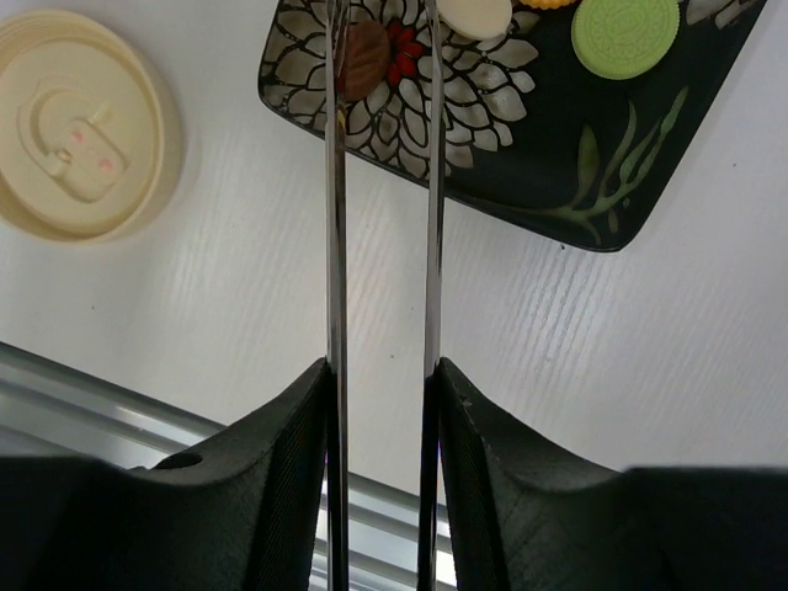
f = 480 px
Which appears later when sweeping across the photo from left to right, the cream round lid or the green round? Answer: the green round
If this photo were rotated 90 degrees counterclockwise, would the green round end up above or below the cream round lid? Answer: above
